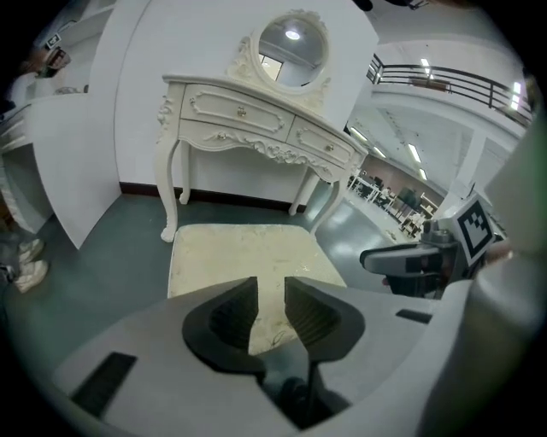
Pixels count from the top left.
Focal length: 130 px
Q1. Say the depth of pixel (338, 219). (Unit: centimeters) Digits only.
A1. 178.0

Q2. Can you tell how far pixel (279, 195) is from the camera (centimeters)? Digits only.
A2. 118.5

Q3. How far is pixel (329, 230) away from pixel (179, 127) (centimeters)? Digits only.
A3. 157.4

